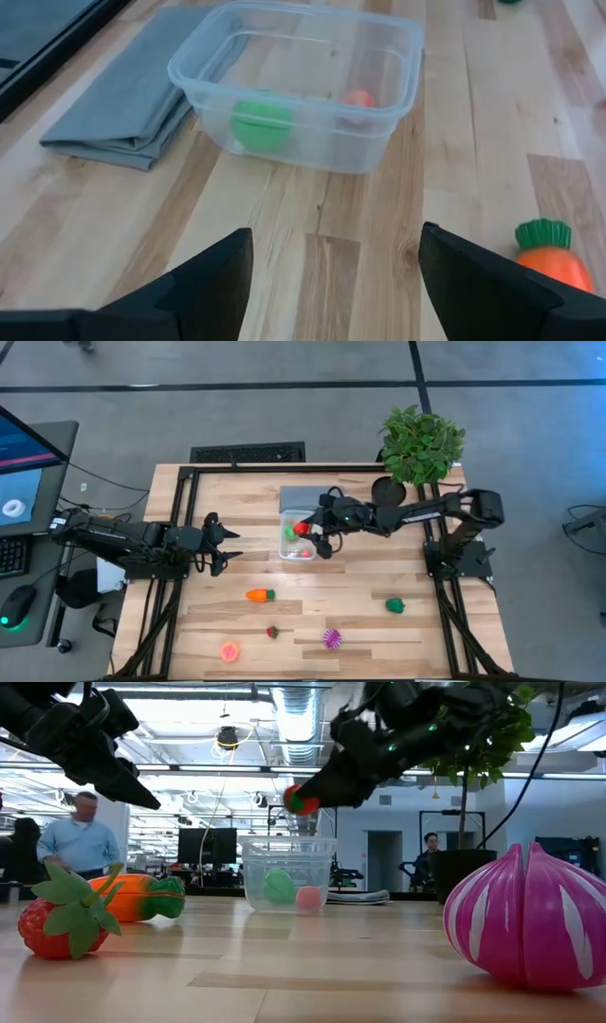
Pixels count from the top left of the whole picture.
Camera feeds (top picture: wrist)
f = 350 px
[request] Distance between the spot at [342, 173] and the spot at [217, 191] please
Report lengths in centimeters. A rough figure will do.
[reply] 10
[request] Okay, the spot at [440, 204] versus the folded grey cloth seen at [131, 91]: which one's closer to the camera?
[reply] spot at [440, 204]
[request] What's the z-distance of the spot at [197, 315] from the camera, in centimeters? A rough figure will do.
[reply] 7
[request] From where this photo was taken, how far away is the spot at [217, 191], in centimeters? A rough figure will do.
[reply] 29
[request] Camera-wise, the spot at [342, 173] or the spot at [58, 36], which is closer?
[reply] spot at [342, 173]
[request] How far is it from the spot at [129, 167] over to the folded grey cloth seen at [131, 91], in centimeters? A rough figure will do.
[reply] 9
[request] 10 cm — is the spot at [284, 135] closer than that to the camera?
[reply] No.
